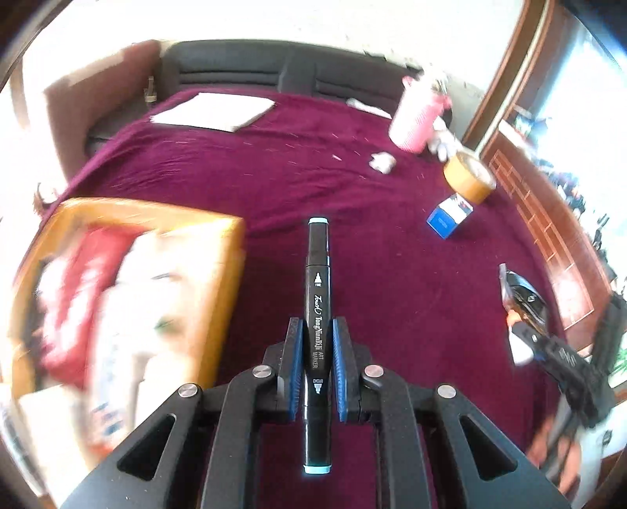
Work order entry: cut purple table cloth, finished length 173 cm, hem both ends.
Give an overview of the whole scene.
A table draped in a dark purple cloth stands in front of a black sofa. An open yellowish box of packaged items is on the left, while a pink bottle, a roll of tape and a small blue and white box sit at the upper right. Another handheld gripper device is visible at the right edge.
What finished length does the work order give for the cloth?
The work order gives a finished length of 173 cm.
Using depth, how far is the orange box located at [229, 274] from the surface at [424, 236] in meters? Answer in a sentence.
The vector from the orange box located at [229, 274] to the surface at [424, 236] has a length of 0.242 metres.
How much extra depth does the surface at [335, 113] have over the surface at [270, 271] in meters? Answer in a sentence.
Behind the surface at [270, 271], at a greater camera distance, sits the surface at [335, 113], by 0.240 metres.
the depth at the surface at [367, 305] in meters? Answer in a sentence.
Relative to the camera, the surface at [367, 305] sits at a depth of 0.219 metres.
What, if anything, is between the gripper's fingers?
The gripper is holding a black marker with light blue ends.
Compare the surface at [424, 236] with the orange box located at [229, 274]: which one is closer to the camera? Answer in a sentence.
For the surface at [424, 236] versus the orange box located at [229, 274], closer to the camera is the orange box located at [229, 274].
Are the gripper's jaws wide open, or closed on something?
The jaws are closed on an object.
